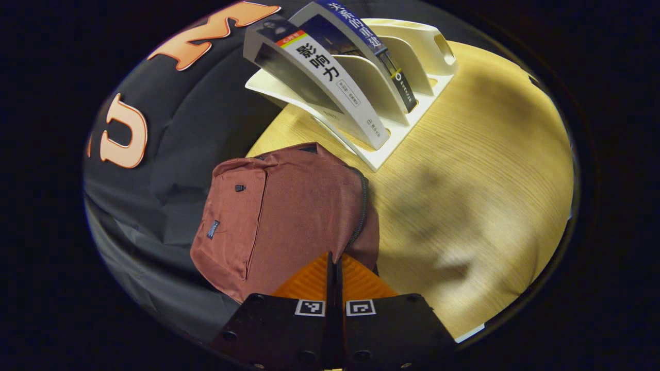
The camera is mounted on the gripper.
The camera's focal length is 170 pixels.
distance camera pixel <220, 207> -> Pixel <220, 207> lies at roughly 28.7 cm from the camera.
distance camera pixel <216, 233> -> Pixel <216, 233> lies at roughly 26.6 cm from the camera.
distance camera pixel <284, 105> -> Pixel <284, 105> lies at roughly 49.0 cm from the camera.
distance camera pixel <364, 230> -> Pixel <364, 230> lies at roughly 17.0 cm from the camera.
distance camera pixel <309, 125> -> Pixel <309, 125> lies at roughly 37.1 cm from the camera.
